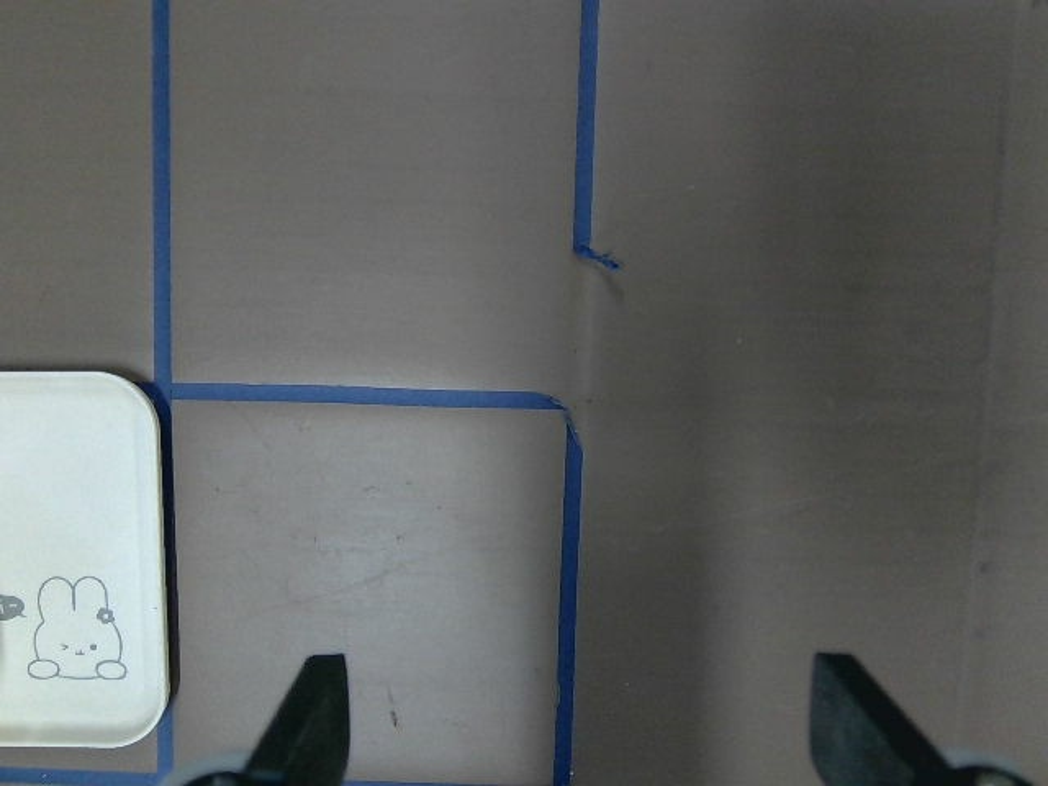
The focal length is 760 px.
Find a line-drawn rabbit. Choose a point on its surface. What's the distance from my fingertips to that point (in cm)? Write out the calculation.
Where the fingertips would meet: pixel (587, 668), depth ≈ 16.0 cm
Line-drawn rabbit: pixel (77, 642), depth ≈ 45.1 cm
Forward = object depth - fingertip depth = 45.1 - 16.0 = 29.1 cm
Right of the fingertips ≈ -28.1 cm
Down from the fingertips ≈ 8.9 cm
Total distance = sqrt(forward^2 + right^2 + down^2) = sqrt(29.1^2 + (-28.1)^2 + 8.9^2) = 41.4 cm
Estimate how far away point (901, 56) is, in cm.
42.6
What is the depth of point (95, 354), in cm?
43.9
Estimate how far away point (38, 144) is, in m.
0.430
